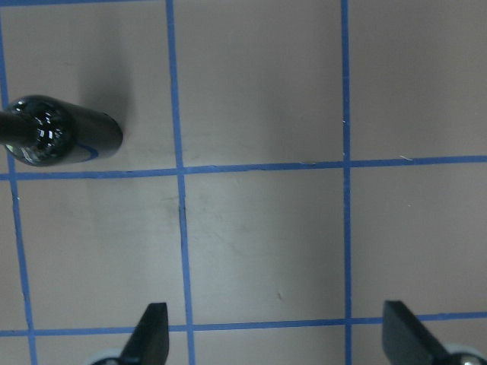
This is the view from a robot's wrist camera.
Report the distance the bottle lies ahead of the fingertips along the gripper's heading. Answer in millimetres. Just the number.
186
How far should you strafe to line up with the bottle? Answer in millimetres.
203 left
